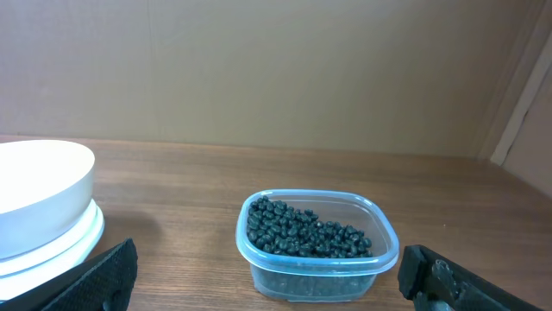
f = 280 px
**Question:** What is the Euclidean distance from the gripper fingertips to the white bowl at pixel column 47, row 167?
**Answer:** My estimate: 39 centimeters.

